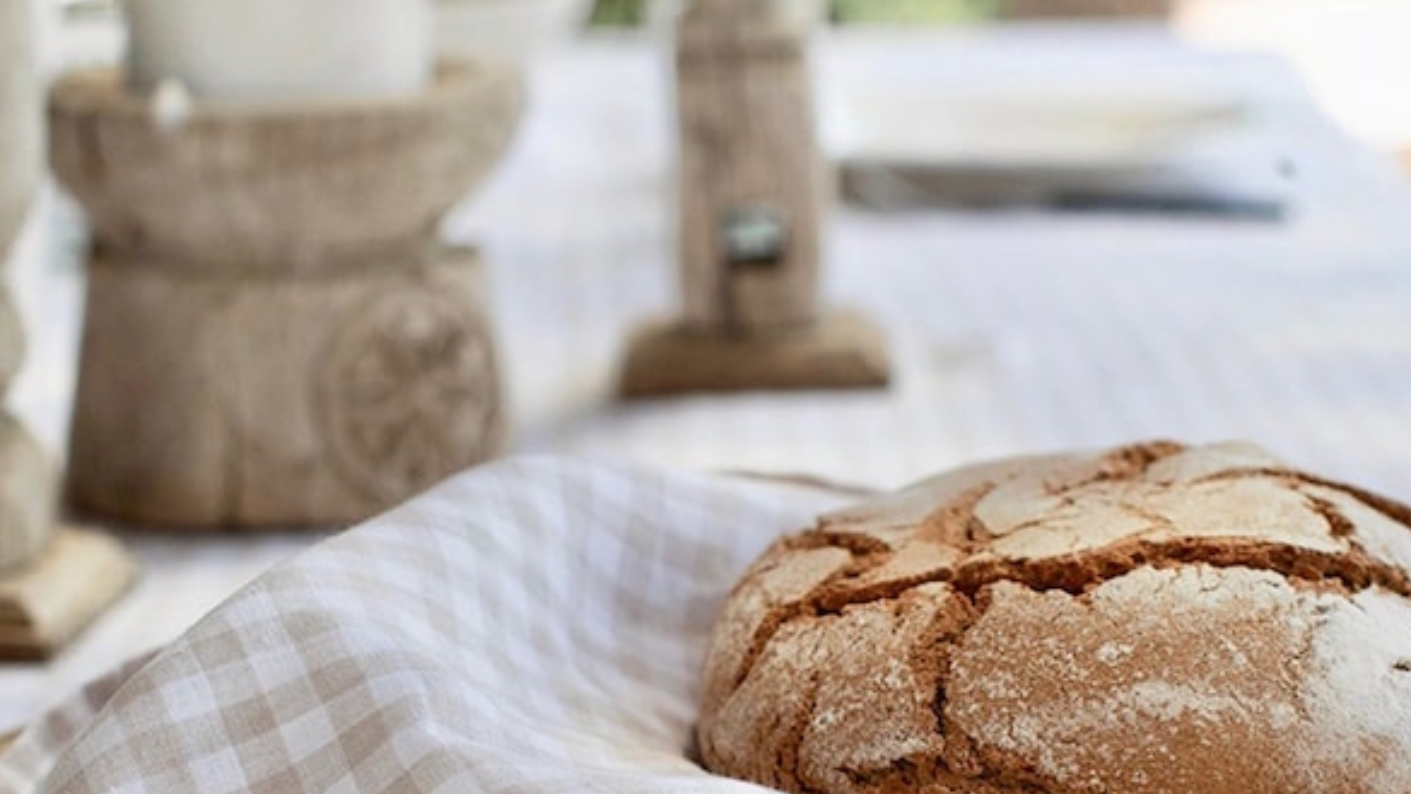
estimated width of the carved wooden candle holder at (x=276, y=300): 0.17 m
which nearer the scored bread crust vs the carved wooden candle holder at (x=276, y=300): The scored bread crust
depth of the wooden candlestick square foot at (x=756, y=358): 1.64 m
